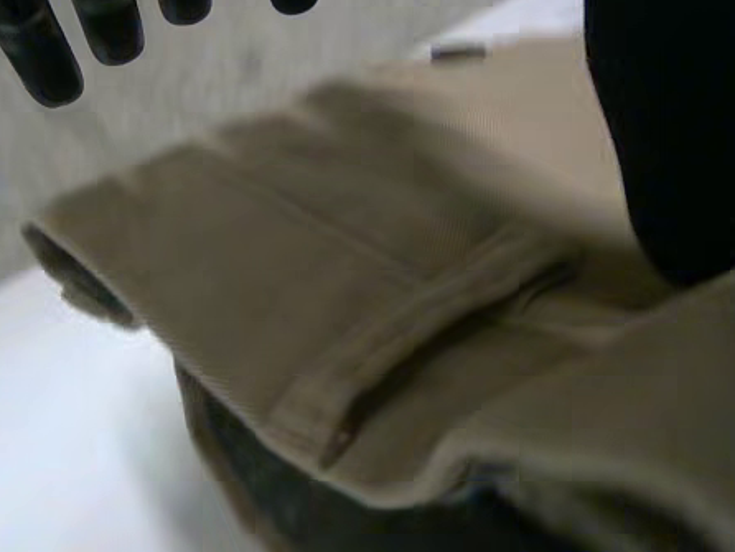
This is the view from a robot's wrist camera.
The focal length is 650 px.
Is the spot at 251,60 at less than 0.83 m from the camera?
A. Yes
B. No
A. Yes
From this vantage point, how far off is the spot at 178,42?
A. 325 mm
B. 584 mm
B. 584 mm
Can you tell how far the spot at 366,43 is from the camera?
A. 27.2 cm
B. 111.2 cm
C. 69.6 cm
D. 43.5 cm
C. 69.6 cm
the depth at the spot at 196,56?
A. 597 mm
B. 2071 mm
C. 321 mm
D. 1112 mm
A. 597 mm
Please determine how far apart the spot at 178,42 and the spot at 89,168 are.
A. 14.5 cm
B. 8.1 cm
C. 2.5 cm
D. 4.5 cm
A. 14.5 cm
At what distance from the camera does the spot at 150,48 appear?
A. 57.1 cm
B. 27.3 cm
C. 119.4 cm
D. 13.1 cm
A. 57.1 cm
